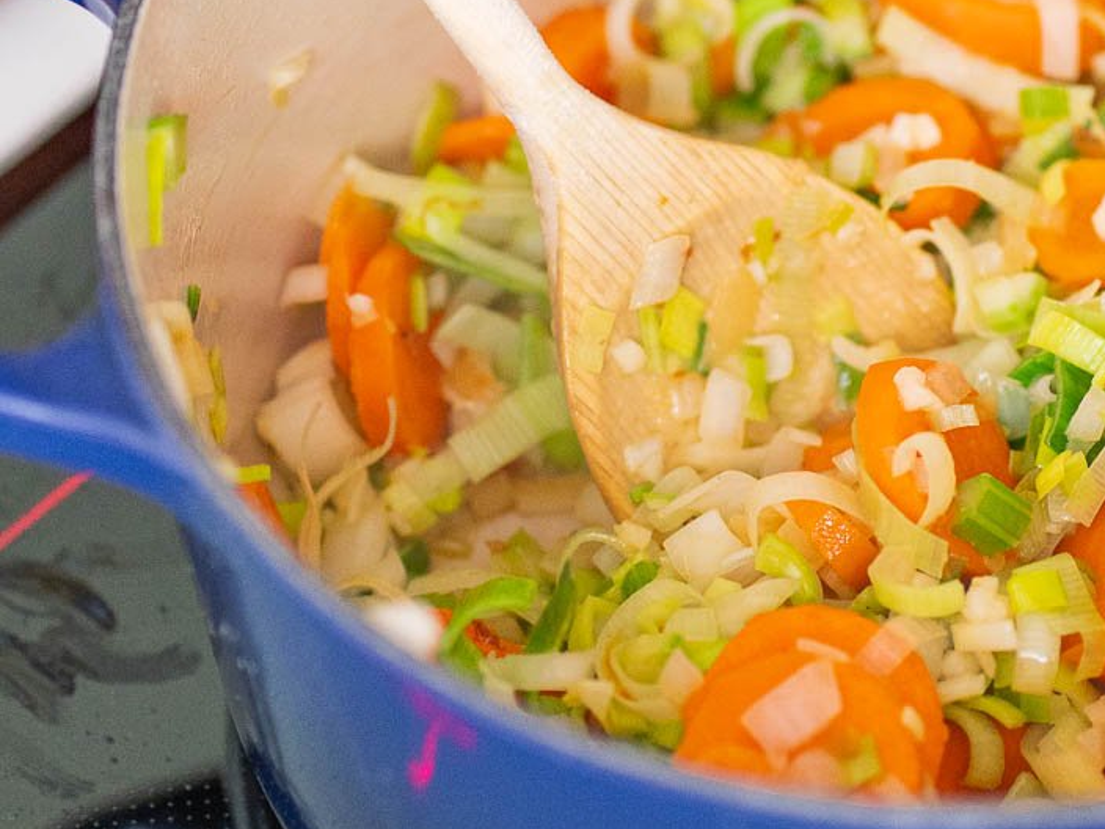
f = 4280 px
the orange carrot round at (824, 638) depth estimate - 56 cm
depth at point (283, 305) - 64 cm
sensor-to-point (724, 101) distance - 68 cm
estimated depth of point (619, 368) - 63 cm
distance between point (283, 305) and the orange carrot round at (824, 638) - 12 cm
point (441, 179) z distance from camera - 66 cm
